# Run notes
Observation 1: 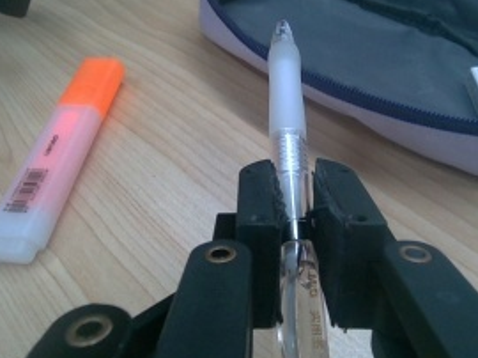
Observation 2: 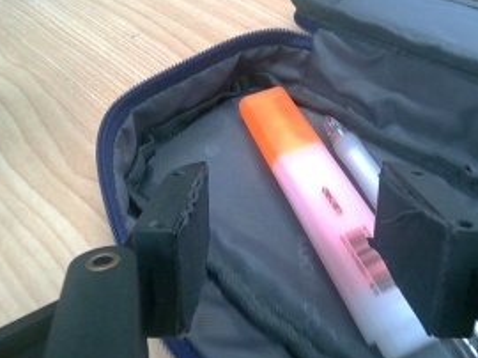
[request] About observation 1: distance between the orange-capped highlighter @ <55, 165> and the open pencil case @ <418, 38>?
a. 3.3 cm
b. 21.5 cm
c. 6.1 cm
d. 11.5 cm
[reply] b
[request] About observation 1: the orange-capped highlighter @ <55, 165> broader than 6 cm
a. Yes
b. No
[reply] b
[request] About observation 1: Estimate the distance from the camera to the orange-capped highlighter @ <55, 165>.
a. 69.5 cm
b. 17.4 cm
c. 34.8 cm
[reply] b
